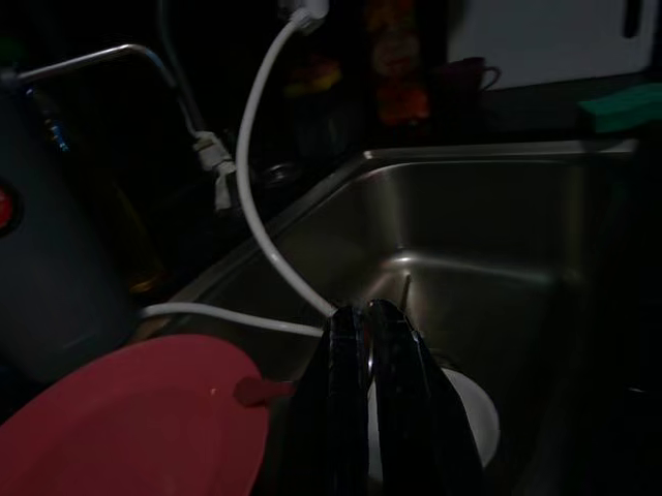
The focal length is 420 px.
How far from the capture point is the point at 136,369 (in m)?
0.328

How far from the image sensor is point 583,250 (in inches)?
22.40

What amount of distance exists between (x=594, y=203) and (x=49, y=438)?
614 millimetres

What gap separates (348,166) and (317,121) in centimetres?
8.8

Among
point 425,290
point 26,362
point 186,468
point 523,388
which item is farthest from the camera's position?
point 425,290

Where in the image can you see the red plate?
(134,424)

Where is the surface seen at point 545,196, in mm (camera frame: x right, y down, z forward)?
(289, -66, 570)

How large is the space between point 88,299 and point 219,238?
7.64 inches

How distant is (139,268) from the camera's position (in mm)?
459

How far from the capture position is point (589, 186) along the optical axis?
0.529m

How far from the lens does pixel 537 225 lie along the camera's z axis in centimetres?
59.6

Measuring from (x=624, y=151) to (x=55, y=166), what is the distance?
599 mm

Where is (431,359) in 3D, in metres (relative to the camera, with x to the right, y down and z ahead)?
(0.019, 0.022, 0.081)

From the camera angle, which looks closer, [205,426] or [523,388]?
[205,426]

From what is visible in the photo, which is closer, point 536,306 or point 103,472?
point 103,472

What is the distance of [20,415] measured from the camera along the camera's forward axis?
30.1cm

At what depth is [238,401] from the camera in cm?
27.0

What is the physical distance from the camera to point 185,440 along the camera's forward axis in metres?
0.268
